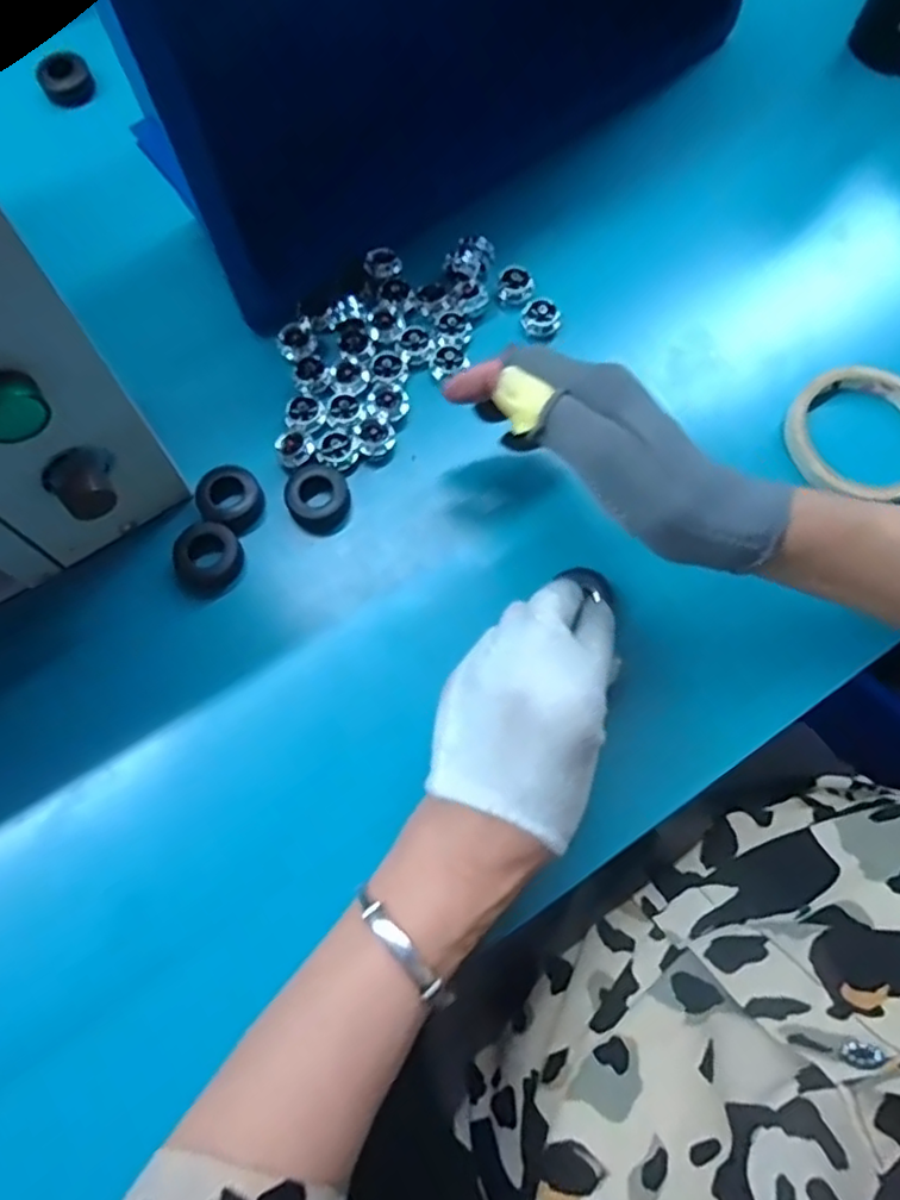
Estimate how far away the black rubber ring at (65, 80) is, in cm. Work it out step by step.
Endpoints: (36, 80), (94, 80)
Real size ≈ 4.3 cm
Size in the image = 94 - 36 = 58 px
Focal length ≈ 720 px
Distance = focal length * real size / size in the image = 720 * 4.3 / 58 = 53.4 cm
